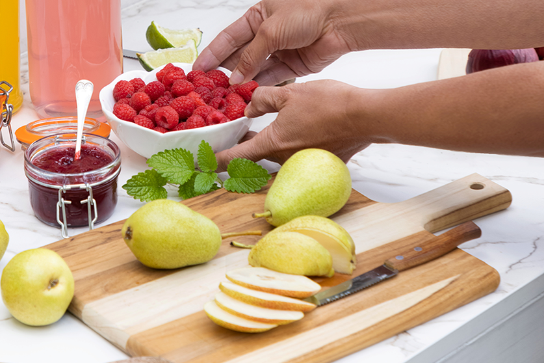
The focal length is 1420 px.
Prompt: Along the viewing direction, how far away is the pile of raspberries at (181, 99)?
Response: 123.4 cm

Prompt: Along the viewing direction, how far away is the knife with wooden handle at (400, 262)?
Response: 109.9 cm

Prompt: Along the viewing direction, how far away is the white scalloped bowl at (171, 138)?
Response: 120.7 cm

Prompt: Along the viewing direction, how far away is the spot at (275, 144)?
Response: 121.7 cm

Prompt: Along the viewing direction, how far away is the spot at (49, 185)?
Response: 115.3 cm

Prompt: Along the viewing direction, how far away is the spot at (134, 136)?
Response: 122.3 cm

